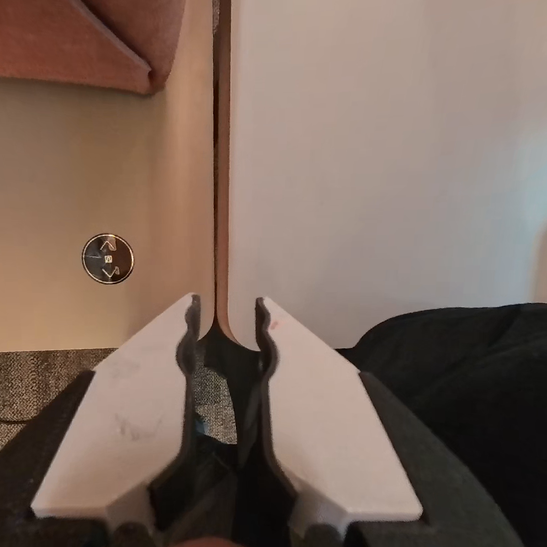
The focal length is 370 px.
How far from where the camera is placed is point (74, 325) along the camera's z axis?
24.1cm

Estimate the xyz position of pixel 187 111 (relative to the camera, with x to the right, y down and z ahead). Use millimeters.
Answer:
(-64, -110, 277)

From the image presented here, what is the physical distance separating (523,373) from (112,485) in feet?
0.608

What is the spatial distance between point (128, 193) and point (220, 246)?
0.074 metres

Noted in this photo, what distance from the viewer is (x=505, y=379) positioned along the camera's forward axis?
18.1 centimetres

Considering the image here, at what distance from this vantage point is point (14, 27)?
167 millimetres

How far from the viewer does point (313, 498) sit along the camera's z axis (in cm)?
6.1

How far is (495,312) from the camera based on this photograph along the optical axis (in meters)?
0.253

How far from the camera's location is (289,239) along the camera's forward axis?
26.3 cm

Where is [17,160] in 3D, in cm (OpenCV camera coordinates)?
(-16.7, -7.1, 23.5)

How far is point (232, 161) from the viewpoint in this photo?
250 mm

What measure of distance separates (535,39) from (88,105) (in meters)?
0.338

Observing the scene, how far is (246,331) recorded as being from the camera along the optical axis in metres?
0.248

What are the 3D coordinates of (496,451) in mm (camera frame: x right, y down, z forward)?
(94, 77, 158)

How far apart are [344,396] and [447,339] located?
0.186 meters

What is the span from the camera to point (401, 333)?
0.273 metres
